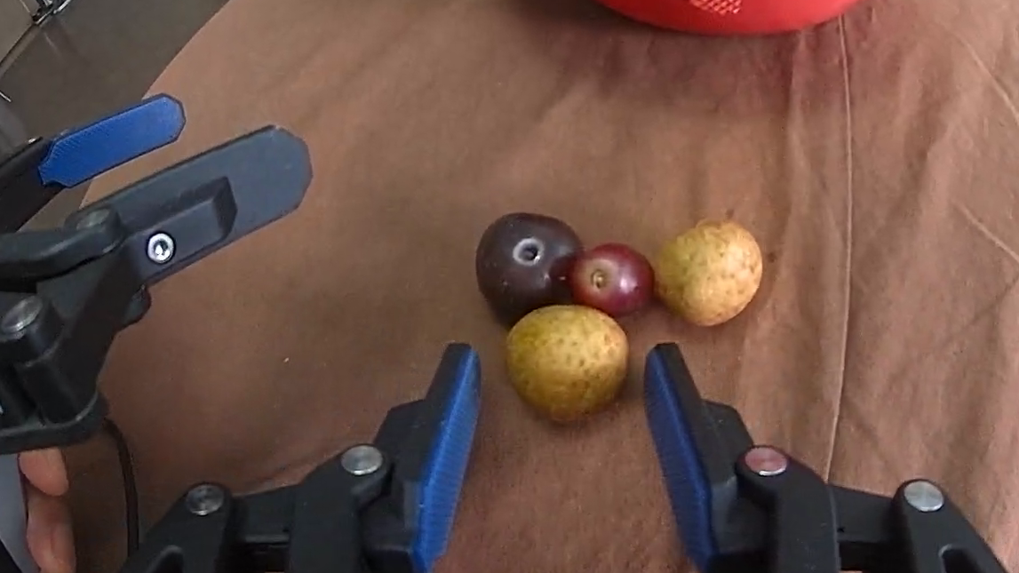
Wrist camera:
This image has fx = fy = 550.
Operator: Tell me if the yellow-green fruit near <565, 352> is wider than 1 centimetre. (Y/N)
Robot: Y
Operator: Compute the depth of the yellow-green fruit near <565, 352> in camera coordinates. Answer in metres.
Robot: 0.113 metres
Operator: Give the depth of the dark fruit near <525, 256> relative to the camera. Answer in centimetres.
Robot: 13.2 centimetres
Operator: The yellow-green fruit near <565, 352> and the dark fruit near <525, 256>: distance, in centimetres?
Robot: 2.9 centimetres
